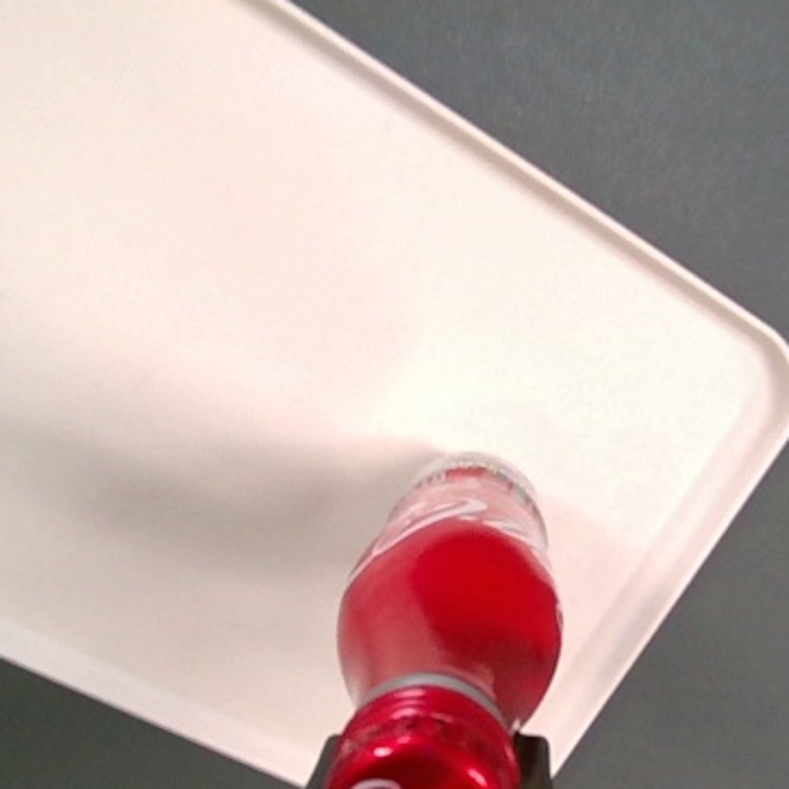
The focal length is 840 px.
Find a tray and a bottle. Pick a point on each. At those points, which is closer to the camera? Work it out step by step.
Tray: at (146, 281), depth ~ 28.1 cm
Bottle: at (451, 603), depth ~ 15.5 cm
Comparison: 15.5 < 28.1
Closer: bottle
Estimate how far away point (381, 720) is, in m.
0.119
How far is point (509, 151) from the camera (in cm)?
27.9
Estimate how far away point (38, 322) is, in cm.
28.1
